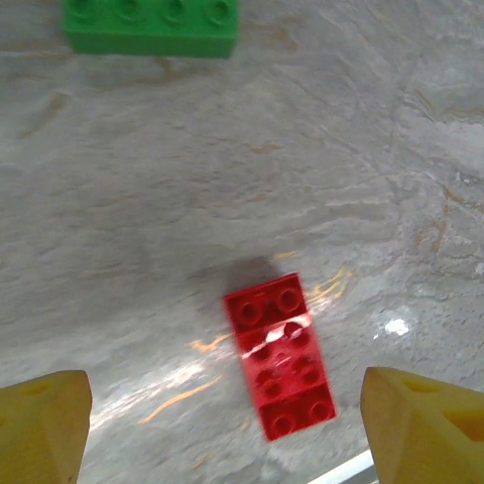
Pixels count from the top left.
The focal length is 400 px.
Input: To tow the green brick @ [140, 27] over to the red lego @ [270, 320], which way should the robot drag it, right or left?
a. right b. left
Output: a
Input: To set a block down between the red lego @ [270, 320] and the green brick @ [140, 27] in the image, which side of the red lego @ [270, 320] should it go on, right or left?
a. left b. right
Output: a
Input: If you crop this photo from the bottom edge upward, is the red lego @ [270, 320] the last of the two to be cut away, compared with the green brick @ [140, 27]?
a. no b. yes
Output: a
